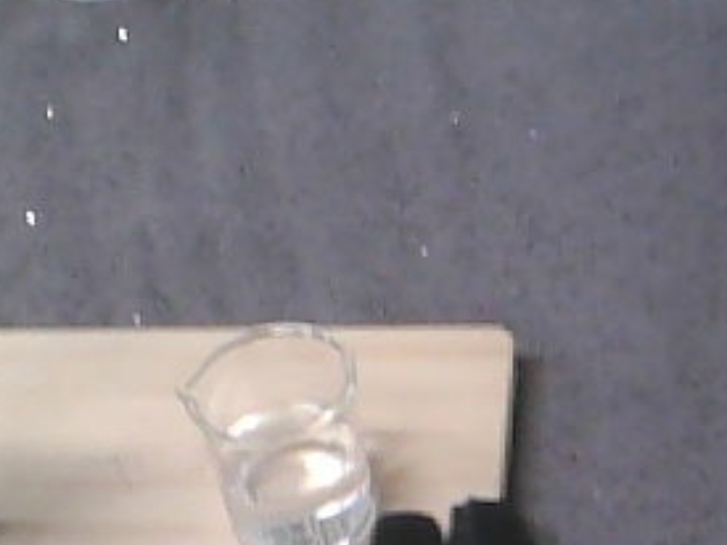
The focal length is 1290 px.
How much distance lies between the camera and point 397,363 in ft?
1.509

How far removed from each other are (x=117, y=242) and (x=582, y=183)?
0.678ft

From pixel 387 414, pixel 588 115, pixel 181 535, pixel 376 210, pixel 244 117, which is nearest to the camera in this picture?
pixel 181 535

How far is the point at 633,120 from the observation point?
602 mm

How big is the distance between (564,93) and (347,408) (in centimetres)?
30.8

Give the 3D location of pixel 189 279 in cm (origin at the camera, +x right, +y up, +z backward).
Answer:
(-7.3, -0.3, -55.0)

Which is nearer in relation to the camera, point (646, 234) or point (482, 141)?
point (646, 234)

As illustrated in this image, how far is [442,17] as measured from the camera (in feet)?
2.349

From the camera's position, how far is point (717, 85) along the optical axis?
2.022 feet

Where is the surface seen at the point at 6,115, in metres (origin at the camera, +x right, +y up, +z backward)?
(-0.184, 0.082, -0.686)

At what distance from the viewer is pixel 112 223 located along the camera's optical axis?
0.591 meters

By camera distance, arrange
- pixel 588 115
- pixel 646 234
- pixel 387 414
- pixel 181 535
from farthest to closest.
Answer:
pixel 588 115 > pixel 646 234 > pixel 387 414 > pixel 181 535

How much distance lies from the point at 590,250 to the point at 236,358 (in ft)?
0.628

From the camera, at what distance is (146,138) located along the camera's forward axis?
2.126ft

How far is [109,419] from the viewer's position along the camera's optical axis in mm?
459

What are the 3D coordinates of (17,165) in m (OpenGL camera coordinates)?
(-0.167, 0.052, -0.642)

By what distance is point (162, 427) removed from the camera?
0.452 metres

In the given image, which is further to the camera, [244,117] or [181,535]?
[244,117]

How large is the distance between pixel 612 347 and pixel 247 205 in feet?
0.629

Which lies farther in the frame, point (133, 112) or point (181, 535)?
point (133, 112)

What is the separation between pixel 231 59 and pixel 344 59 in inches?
2.51

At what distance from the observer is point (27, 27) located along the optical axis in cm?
76.7

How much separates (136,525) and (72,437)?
0.051 meters
